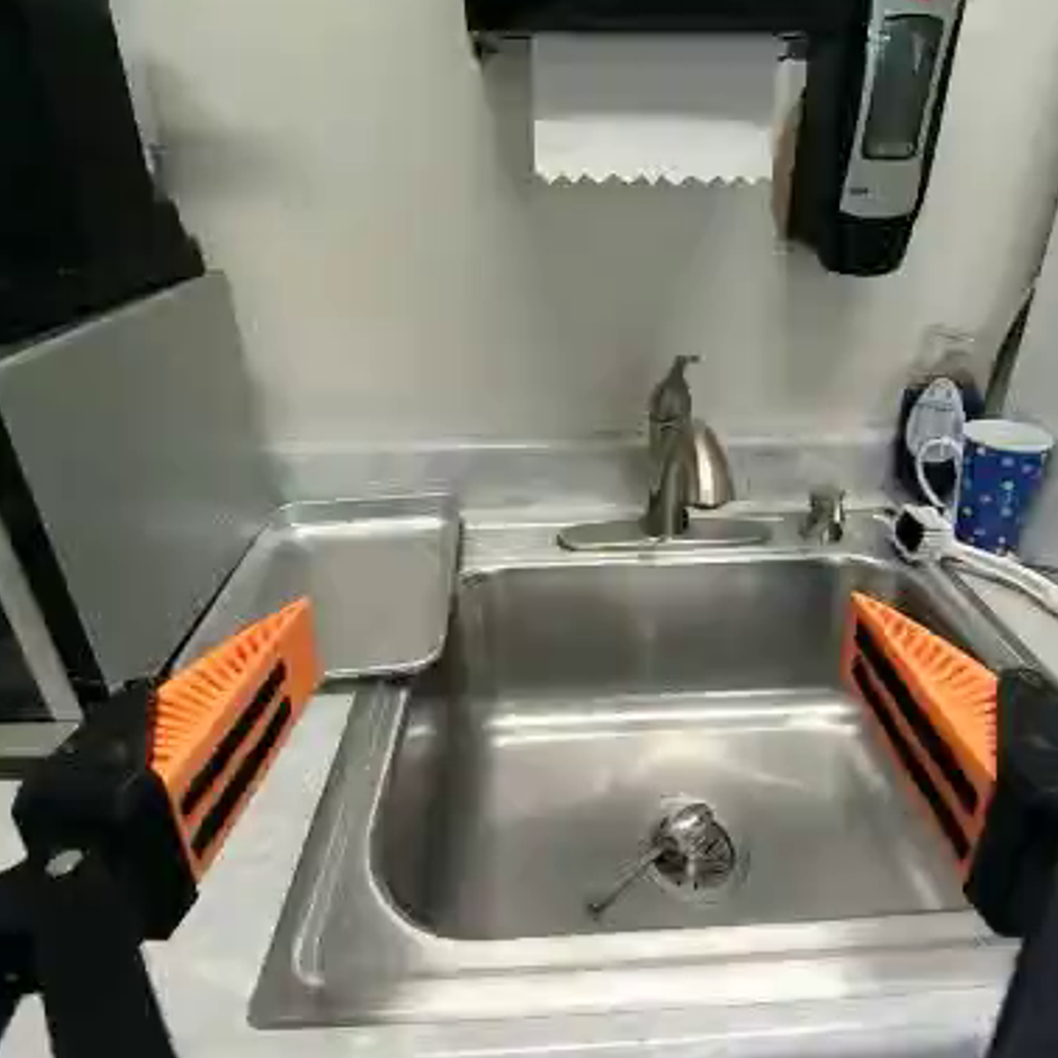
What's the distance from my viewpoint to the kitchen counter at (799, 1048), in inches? It's about 14.1 inches away.
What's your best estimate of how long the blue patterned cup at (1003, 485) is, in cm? Roughly 14.6 centimetres.
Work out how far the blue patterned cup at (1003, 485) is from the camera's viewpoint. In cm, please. 72.9 centimetres, roughly.
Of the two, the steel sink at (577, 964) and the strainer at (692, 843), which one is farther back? The strainer is more distant.
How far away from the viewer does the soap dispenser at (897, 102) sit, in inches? Somewhere near 25.1 inches.
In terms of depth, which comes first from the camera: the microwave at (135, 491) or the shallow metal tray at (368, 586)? Going with the microwave.
